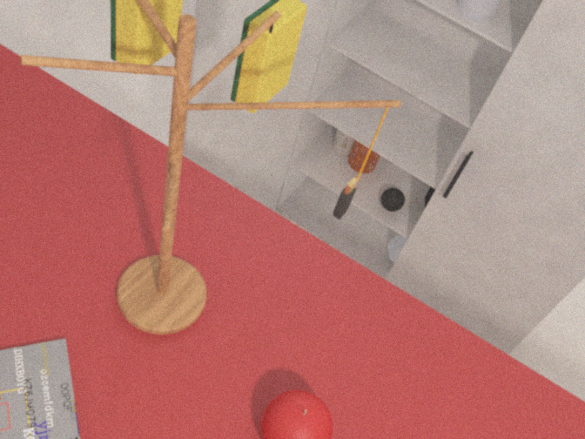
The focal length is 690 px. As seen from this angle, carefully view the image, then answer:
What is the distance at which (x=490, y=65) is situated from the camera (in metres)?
1.661

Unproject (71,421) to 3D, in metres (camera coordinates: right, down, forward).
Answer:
(-0.244, 0.223, 0.760)

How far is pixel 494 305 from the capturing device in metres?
1.830

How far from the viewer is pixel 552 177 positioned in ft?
4.881

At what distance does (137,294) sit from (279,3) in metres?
0.394

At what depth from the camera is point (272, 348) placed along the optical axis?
0.872 metres

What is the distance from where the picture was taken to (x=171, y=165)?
666 millimetres

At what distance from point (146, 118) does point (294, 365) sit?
1.561 m

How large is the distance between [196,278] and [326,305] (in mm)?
177

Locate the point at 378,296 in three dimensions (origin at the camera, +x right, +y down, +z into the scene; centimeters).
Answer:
(11.8, 10.6, 95.2)

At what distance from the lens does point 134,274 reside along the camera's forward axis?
88.1cm

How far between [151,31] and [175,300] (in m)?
0.349

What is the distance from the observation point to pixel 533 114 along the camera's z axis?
142.1 cm

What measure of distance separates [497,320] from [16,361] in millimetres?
1381

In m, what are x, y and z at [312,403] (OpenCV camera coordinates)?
(0.022, 0.203, 0.761)

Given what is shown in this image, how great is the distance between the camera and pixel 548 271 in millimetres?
1654

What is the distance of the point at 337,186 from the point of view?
193.9cm

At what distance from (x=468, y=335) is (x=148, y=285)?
0.435 meters
